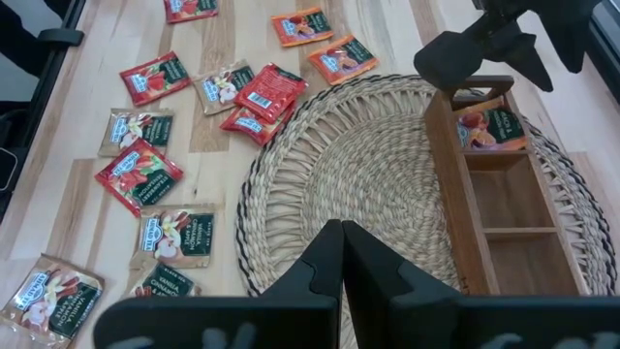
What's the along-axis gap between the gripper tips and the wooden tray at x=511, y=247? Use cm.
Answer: About 16 centimetres along the axis.
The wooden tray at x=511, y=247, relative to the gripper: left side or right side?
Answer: Confirmed: right.
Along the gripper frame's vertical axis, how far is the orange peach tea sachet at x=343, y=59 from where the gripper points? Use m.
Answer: The TCP, moving up or down in the gripper frame to center on the orange peach tea sachet at x=343, y=59, needs to go 0.06 metres up.
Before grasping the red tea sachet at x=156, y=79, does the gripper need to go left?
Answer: yes
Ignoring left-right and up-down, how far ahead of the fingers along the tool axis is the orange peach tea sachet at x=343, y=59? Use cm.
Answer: That'd be 36 centimetres.
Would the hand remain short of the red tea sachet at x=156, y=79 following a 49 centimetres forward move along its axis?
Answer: no
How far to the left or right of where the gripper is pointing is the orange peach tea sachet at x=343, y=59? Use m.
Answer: Roughly 0.03 metres right for the orange peach tea sachet at x=343, y=59.
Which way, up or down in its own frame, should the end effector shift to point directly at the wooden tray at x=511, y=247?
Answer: In the tool frame, the vertical direction toward the wooden tray at x=511, y=247 is down.
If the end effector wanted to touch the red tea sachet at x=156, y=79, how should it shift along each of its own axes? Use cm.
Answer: In the gripper's frame, the offset from the fingertips to the red tea sachet at x=156, y=79 is 21 centimetres left, 3 centimetres up and 32 centimetres forward.
